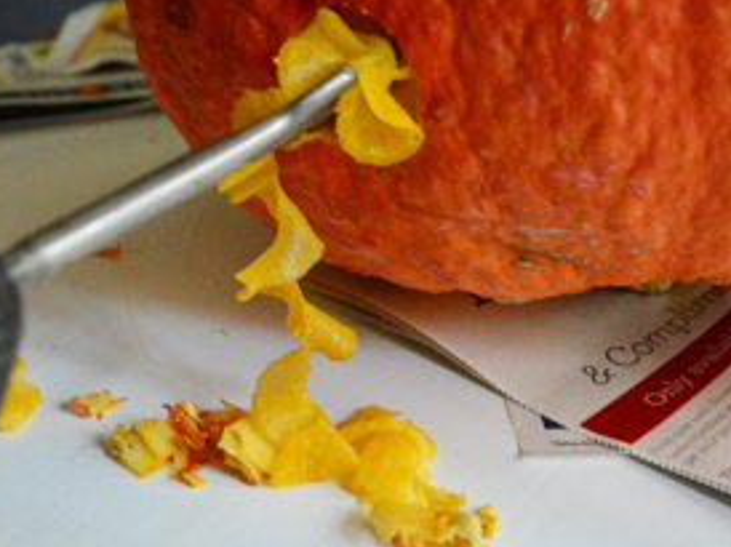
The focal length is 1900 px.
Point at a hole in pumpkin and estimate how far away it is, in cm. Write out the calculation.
Position in the image: (377, 28)
Opposite edges: (337, 4), (420, 110)
Size in pixels = √((420 − 337)² + (110 − 4)²) = 135 px
Actual size ≈ 3.5 cm
Depth = focal length × actual size ÷ size in pixels = 1900 × 3.5 ÷ 135 = 49.3 cm
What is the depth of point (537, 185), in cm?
48.4
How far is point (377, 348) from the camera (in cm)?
55.2
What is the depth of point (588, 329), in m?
0.552
